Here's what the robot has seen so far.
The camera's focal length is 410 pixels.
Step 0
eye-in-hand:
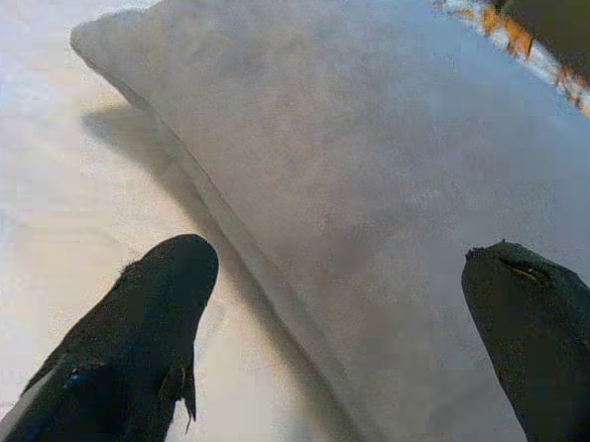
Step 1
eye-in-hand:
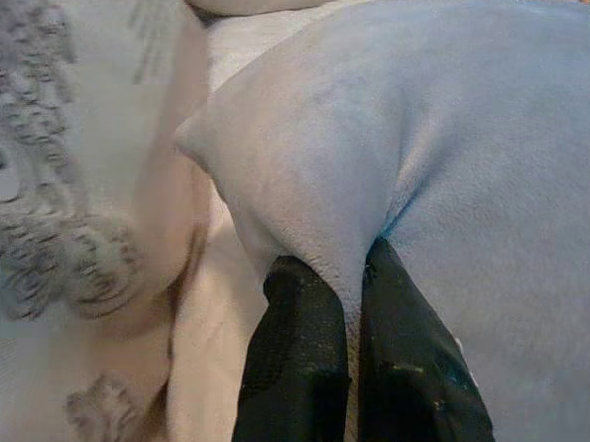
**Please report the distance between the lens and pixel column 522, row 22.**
13.5 centimeters

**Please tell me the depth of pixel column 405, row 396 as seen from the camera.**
5.9 centimeters

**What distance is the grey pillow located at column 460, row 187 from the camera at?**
10.1 centimeters

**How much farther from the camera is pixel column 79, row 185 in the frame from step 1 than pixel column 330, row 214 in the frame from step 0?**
8.9 centimeters

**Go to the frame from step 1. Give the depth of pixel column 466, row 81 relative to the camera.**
11.5 centimeters

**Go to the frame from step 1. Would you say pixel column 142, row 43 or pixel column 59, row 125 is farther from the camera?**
pixel column 142, row 43

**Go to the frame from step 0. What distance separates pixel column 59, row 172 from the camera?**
26.3 centimeters

